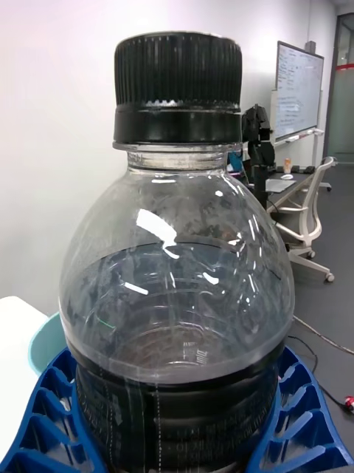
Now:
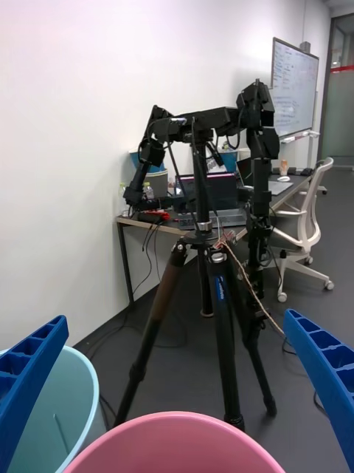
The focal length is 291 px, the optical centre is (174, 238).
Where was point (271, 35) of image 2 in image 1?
[276, 38]
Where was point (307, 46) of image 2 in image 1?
[313, 46]
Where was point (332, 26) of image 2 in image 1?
[338, 24]
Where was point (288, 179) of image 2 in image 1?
[291, 177]
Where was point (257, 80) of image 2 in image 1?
[256, 104]
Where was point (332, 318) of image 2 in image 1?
[331, 307]
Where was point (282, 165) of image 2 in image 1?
[286, 163]
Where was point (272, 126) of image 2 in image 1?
[268, 140]
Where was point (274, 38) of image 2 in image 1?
[279, 42]
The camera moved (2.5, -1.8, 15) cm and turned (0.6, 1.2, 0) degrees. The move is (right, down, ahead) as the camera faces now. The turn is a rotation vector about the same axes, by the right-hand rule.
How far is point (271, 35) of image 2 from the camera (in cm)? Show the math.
Same point in image 1: (276, 38)
Lens distortion: too large to triangulate
Depth by eye ≈ 324.6 cm
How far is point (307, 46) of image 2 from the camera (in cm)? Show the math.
Same point in image 1: (313, 46)
Lens distortion: too large to triangulate
Depth by eye ≈ 400.3 cm
